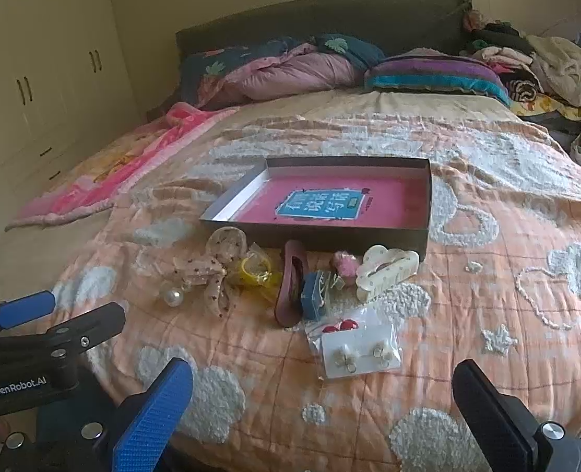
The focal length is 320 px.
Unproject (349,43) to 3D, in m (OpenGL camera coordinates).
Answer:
(0.252, 0.927, -1.313)

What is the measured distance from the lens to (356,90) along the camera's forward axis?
4.416 ft

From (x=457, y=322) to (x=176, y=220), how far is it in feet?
1.535

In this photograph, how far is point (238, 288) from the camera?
0.367 meters

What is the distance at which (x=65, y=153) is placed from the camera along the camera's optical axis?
2.026m

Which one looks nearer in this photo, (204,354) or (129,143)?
(204,354)

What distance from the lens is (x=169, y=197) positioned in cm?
63.2

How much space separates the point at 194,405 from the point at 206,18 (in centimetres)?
277.1

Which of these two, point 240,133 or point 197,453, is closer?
point 197,453

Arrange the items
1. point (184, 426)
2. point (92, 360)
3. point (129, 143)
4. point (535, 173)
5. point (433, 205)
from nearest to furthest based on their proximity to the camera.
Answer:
point (184, 426), point (92, 360), point (433, 205), point (535, 173), point (129, 143)

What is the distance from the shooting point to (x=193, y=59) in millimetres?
1483

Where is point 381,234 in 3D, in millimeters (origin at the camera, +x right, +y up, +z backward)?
(99, 3, -340)

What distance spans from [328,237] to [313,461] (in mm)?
240

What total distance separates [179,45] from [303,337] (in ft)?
8.799

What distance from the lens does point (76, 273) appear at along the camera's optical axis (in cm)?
46.9

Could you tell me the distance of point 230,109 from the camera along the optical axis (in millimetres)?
1368

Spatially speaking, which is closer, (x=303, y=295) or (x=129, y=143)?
(x=303, y=295)

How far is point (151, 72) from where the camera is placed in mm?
2491

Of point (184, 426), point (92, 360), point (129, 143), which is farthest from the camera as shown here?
point (129, 143)

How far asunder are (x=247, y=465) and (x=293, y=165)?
491mm

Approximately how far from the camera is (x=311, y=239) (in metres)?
0.382

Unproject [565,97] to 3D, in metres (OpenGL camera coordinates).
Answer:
(1.418, 0.815, -1.120)

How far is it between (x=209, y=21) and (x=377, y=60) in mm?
1587
